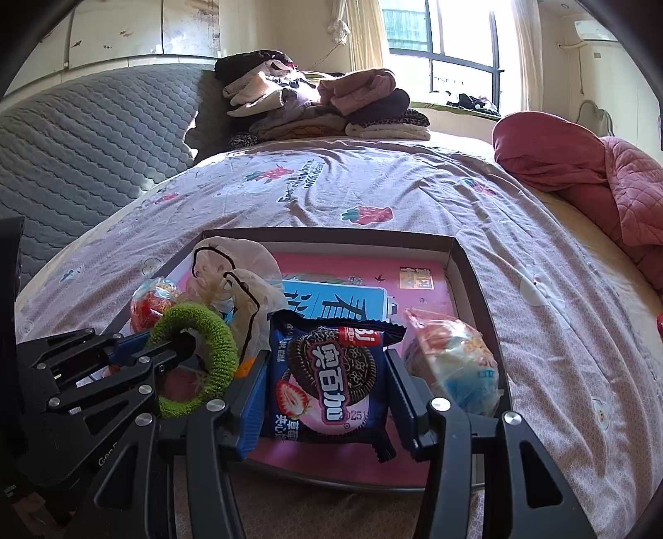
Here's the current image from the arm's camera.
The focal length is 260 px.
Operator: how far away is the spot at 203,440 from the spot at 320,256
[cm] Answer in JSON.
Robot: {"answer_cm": 23.0}
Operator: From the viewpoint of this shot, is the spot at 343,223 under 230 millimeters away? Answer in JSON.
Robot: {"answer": false}
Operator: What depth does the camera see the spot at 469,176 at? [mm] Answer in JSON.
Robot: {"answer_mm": 436}
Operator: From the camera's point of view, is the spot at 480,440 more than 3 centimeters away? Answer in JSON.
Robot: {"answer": true}
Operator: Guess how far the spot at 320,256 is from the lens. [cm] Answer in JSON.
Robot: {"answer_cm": 27.1}
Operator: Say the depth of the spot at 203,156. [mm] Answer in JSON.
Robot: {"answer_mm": 939}
